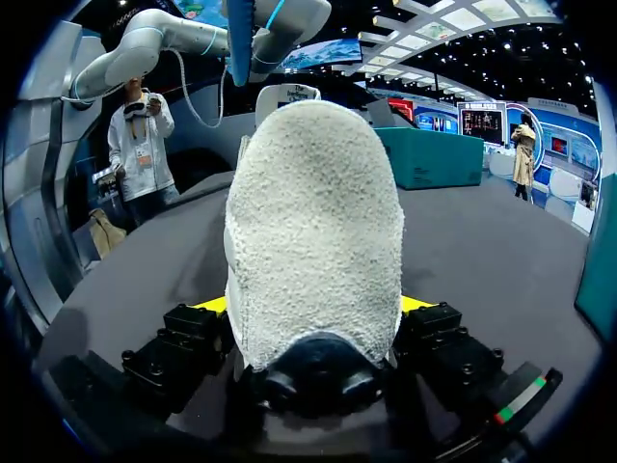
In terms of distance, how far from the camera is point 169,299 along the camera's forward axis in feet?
0.500

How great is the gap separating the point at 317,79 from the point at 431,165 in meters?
2.548

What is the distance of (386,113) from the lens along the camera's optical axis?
2.486 feet

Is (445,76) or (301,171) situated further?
(445,76)

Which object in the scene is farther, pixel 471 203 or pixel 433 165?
pixel 433 165

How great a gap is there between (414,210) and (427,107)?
650.2cm

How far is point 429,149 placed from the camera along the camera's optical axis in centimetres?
38.6

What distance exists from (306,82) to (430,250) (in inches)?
108.44

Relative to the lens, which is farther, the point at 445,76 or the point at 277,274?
the point at 445,76

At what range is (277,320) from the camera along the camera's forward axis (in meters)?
0.061

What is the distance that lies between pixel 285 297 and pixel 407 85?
6590mm

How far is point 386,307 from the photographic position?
64 millimetres

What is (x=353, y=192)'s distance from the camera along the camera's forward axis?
0.213 ft

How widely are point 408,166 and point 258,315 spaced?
440 millimetres

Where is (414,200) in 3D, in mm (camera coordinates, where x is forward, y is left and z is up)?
(361, -196, 43)

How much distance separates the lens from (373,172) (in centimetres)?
6.6

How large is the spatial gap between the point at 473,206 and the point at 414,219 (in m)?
0.167

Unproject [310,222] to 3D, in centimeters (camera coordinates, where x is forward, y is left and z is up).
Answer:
(6.4, 0.1, 0.0)

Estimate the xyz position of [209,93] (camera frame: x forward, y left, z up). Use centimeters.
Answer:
(202.8, 134.3, 168.2)

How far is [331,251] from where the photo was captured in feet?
0.207

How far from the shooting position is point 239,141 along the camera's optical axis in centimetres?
232.2

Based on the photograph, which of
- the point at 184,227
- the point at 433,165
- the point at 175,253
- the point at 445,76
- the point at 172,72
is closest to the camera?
the point at 175,253

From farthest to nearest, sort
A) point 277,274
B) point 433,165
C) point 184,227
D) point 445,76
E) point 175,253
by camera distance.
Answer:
point 445,76
point 433,165
point 184,227
point 175,253
point 277,274
